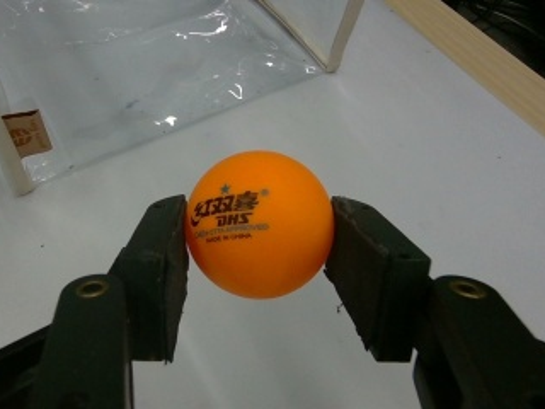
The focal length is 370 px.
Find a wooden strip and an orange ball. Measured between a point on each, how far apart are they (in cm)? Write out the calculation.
Wooden strip: at (522, 89), depth ≈ 34.1 cm
Orange ball: at (259, 217), depth ≈ 6.9 cm
Difference in the image plane ≈ 28.9 cm
Depth difference = 34.1 − 6.9 = 27.2 cm
Total distance = √(difference in the image plane² + depth difference²) = √(28.9² + 27.2²) = 39.7 cm
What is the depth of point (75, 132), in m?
0.25
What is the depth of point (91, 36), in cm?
29.3
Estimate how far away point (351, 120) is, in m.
0.27
